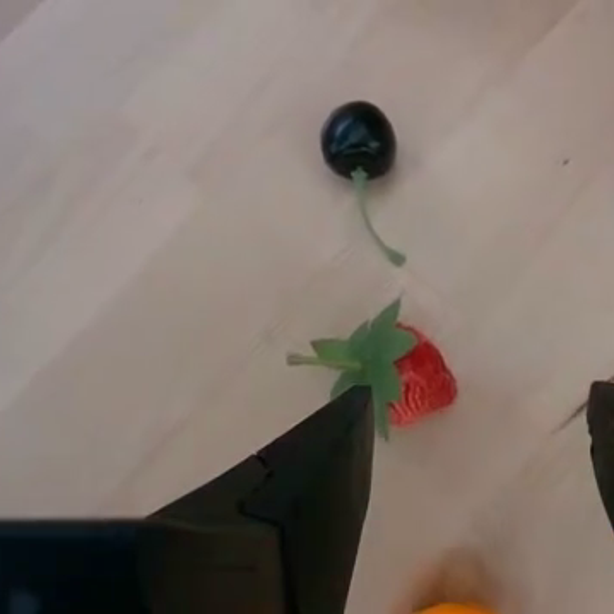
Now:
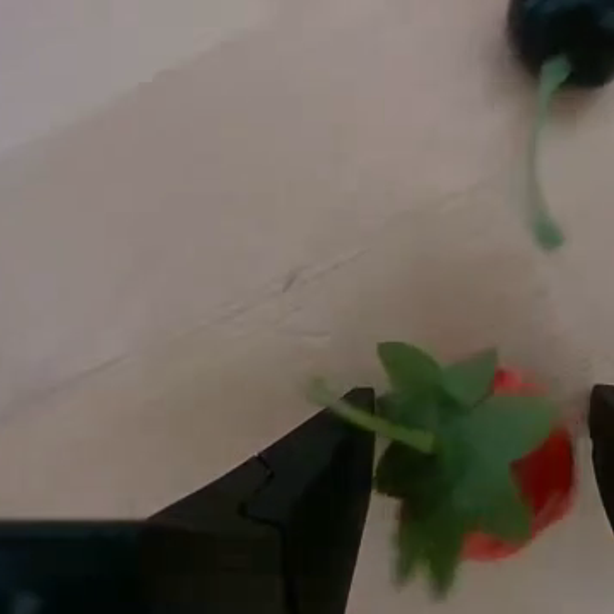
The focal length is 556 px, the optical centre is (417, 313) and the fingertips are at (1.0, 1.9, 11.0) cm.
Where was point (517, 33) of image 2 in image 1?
[332, 165]
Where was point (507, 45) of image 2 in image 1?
[332, 171]
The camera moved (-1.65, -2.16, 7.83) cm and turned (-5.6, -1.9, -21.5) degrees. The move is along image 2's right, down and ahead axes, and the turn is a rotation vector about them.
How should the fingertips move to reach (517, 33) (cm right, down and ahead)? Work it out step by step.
Same point in image 1: (332, 165)
Lens distortion: small
Without the rotation = (332, 165) rotated by (5.6, 1.9, 21.5) degrees = (420, 88)
Shift in x = 420 - 517 = -97 px
Pixels from centre = 420 - 417 = 3 px
Depth = (focal length * move right - pixels from centre * move ahead) / shift = (556 * (-1.65) - 3 * 7.83) / (-97) = (-917.4 - 23.49) / (-97) = -940.89 / (-97) = 9.7 cm
Right of the camera = (x - centre x) * depth / focal length = (517 - 417) * 9.7 / 556 = 1.7 cm
Down from the camera = (y - centre y) * depth / focal length = (33 - 313) * 9.7 / 556 = -4.9 cm
Offset = (right, down, depth) - fingertips = (1.7, -4.9, 9.7) - (1.0, 1.9, 11.0) = (0.7, -6.8, -1.3) cm
Between the fingers? no
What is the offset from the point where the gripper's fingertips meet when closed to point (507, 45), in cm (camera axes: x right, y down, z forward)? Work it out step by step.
Same point in image 1: (332, 171)
Lens distortion: small
Without the rotation = (332, 171) rotated by (5.6, 1.9, 21.5) degrees = (418, 94)
Shift in x = 418 - 507 = -89 px
Pixels from centre = 418 - 417 = 1 px
Depth = (focal length * move right - pixels from centre * move ahead) / shift = (556 * (-1.65) - 1 * 7.83) / (-89) = (-917.4 - 7.83) / (-89) = -925.23 / (-89) = 10.4 cm
Right of the camera = (x - centre x) * depth / focal length = (507 - 417) * 10.4 / 556 = 1.7 cm
Down from the camera = (y - centre y) * depth / focal length = (45 - 313) * 10.4 / 556 = -5.0 cm
Offset = (right, down, depth) - fingertips = (1.7, -5.0, 10.4) - (1.0, 1.9, 11.0) = (0.7, -6.9, -0.6) cm
Between the fingers? no
